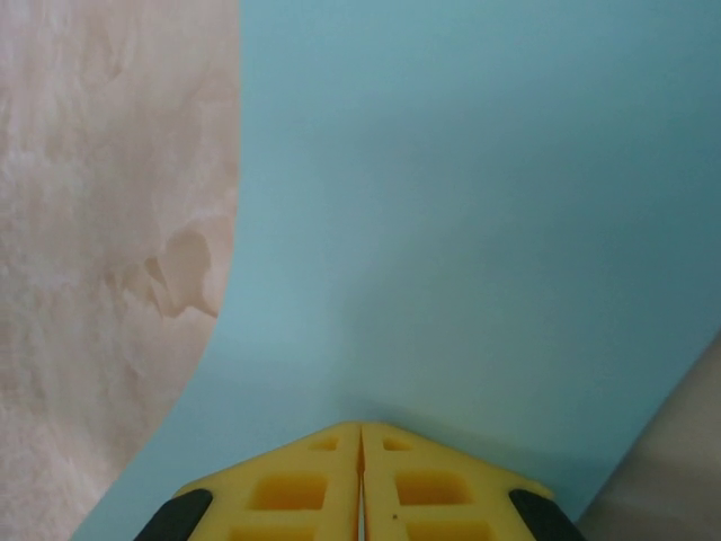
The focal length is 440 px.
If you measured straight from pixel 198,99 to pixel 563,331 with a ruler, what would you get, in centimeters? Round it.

11 cm

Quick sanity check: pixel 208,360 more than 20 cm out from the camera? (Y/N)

N

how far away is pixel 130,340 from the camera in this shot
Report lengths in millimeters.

163 mm

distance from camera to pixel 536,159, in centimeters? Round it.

7 cm

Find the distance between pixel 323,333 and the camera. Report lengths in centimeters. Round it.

10 cm

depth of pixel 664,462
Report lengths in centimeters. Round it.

6 cm

